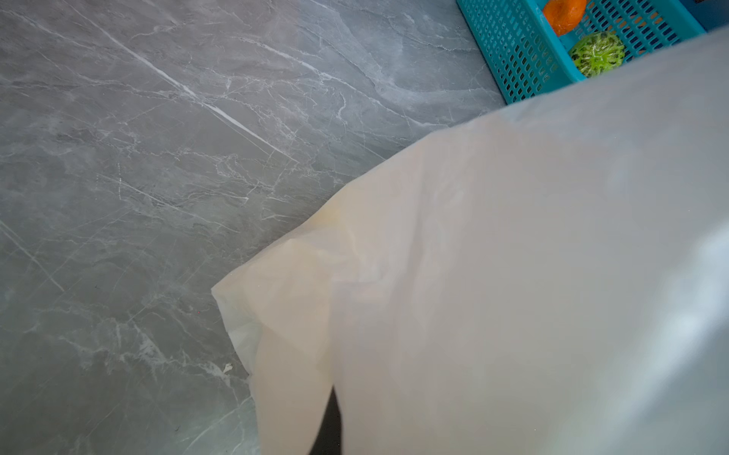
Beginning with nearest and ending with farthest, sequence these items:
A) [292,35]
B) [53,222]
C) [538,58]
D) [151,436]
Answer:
[151,436] < [53,222] < [538,58] < [292,35]

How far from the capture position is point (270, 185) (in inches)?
11.31

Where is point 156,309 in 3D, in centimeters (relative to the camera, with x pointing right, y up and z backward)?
(-18.1, -7.3, -23.1)

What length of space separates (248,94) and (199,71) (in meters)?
0.067

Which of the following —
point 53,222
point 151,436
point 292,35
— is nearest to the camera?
point 151,436

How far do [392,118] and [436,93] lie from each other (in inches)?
3.41

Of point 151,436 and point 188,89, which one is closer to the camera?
point 151,436

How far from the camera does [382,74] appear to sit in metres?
0.370

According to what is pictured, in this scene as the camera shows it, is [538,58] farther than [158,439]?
Yes

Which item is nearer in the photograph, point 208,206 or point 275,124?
point 208,206

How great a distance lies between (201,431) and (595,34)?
63.2cm

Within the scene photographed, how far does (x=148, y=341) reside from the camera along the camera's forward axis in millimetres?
223

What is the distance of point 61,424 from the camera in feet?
0.646

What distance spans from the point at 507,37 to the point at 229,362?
0.494 m

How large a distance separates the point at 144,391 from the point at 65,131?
267 mm

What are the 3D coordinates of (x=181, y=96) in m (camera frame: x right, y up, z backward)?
(-0.211, 0.143, -0.308)

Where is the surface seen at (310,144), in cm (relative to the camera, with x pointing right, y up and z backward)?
(-5.7, 9.0, -31.3)

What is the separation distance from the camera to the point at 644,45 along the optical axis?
0.384 m

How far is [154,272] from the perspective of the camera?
241mm

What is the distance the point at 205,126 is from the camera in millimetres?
299

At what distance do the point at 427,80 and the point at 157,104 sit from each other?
1.163ft

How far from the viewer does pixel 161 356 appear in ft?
0.723

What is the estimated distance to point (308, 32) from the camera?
37.6cm
